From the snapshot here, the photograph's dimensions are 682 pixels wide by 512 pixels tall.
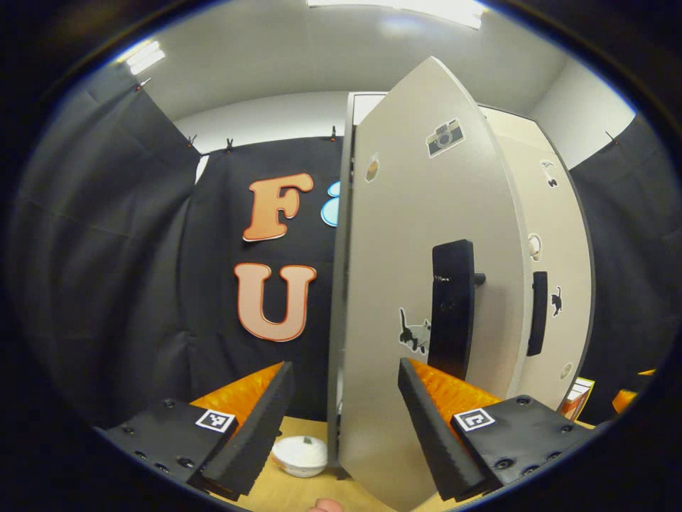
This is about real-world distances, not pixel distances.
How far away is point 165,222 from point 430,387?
1.00 metres

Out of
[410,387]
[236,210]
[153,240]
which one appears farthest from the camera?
[236,210]

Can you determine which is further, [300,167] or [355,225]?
[300,167]

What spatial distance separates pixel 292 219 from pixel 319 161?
12.87 inches

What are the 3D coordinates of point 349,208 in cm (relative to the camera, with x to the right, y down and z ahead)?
(1.4, -8.8, 36.6)

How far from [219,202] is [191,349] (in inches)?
29.00

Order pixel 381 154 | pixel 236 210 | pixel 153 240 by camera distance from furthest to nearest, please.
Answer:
pixel 236 210 > pixel 153 240 > pixel 381 154

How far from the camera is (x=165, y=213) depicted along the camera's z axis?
69.5cm

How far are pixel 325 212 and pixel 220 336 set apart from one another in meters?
0.75

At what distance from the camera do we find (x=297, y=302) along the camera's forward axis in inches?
32.01

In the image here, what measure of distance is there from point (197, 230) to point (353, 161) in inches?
30.40

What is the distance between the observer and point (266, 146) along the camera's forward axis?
38.31 inches

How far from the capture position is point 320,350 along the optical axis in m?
0.79

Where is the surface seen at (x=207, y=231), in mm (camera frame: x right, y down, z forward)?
(-571, -119, 852)

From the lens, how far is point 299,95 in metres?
1.45

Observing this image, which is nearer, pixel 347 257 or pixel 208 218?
pixel 347 257

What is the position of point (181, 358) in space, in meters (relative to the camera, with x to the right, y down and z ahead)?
(-0.654, 0.470, 0.670)

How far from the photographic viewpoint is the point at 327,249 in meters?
0.84

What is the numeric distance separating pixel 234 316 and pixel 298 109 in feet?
5.50

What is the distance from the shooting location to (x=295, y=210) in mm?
878

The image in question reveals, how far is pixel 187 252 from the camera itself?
0.78 m

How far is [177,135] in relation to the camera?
685mm

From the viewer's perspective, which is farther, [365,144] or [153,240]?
[153,240]
